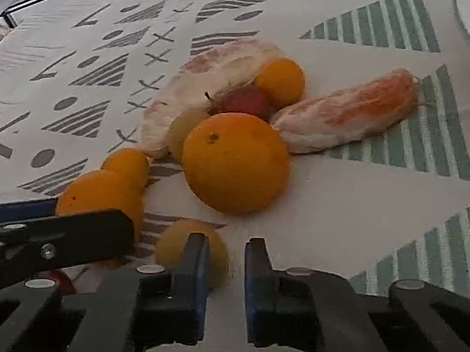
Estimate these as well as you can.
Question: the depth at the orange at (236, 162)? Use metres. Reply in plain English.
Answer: Looking through the camera, the orange at (236, 162) is about 0.190 metres away.

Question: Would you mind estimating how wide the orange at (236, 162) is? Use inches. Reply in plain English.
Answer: To grasp the orange at (236, 162), the gripper must open about 1.7 inches.

